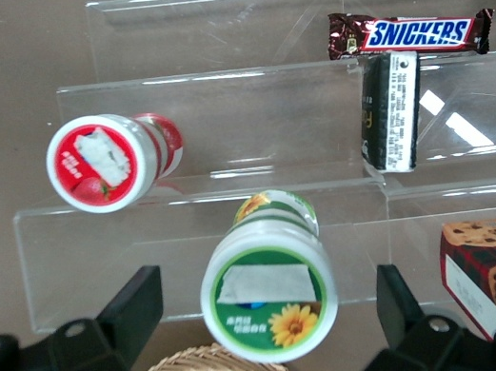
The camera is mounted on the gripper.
**How far is the red-lidded bottle at (103, 159) in front of your fingers, counting only the direction they point?**
4.8 centimetres

**How far is the green gum at (268, 286) from my fingertips?**
1.3 centimetres

**For the red-lidded bottle at (103, 159), give the up-or-down offset from the gripper's boresight in the wrist image.**
3.9 centimetres up

